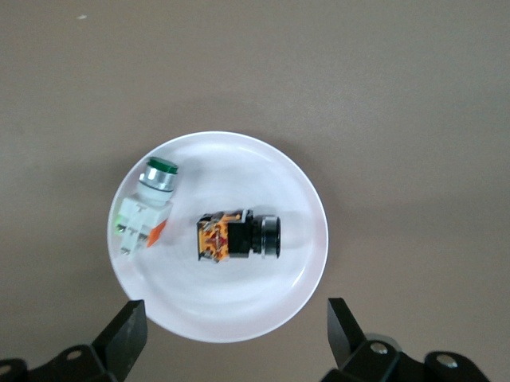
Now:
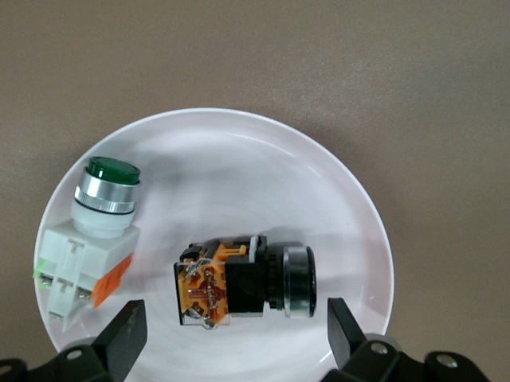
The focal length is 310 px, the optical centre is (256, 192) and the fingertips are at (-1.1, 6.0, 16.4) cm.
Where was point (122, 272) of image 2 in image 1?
[161, 230]
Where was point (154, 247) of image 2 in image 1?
[181, 216]
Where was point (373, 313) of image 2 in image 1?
[315, 262]
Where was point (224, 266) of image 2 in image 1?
[227, 224]
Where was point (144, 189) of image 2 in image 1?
[179, 177]
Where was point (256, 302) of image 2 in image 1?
[245, 247]
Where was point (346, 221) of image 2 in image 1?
[302, 203]
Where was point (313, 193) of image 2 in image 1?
[282, 185]
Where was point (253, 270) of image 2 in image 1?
[244, 227]
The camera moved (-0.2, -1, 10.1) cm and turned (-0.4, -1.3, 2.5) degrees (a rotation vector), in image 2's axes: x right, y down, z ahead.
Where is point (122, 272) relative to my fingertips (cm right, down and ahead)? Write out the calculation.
In image 1: (161, 230)
Lens distortion: small
Without the rotation = (161, 230) rotated by (0.4, 1.3, -2.5) degrees = (170, 231)
Disparity in x = 170 - 122 = 48 px
Pixels from centre = 170 - 256 = -86 px
Depth = (focal length · move right - pixels from centre · move ahead) / disparity = (310 · (-0.2) - (-86) · 10.1) / 48 = (-62 - (-868.6)) / 48 = 806.6 / 48 = 16.8 cm
Right of the camera ≈ -7.4 cm
Down from the camera ≈ 4.4 cm
From the fingertips = (right, down, depth) - fingertips = (-7.4, 4.4, 16.8) - (-1.1, 6.0, 16.4) = (-6.3, -1.6, 0.4) cm
Between the fingers? no
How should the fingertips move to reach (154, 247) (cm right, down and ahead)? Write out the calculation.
In image 1: (181, 216)
Lens distortion: small
Without the rotation = (181, 216) rotated by (0.4, 1.3, -2.5) degrees = (190, 217)
Disparity in x = 190 - 154 = 36 px
Pixels from centre = 190 - 256 = -66 px
Depth = (focal length · move right - pixels from centre · move ahead) / disparity = (310 · (-0.2) - (-66) · 10.1) / 36 = (-62 - (-666.6)) / 36 = 604.6 / 36 = 16.8 cm
Right of the camera = (x - centre x) · depth / focal length = (154 - 256) · 16.8 / 310 = -5.5 cm
Down from the camera = (y - centre y) · depth / focal length = (247 - 192) · 16.8 / 310 = 3.0 cm
From the fingertips = (right, down, depth) - fingertips = (-5.5, 3.0, 16.8) - (-1.1, 6.0, 16.4) = (-4.4, -3.0, 0.4) cm
Between the fingers? no
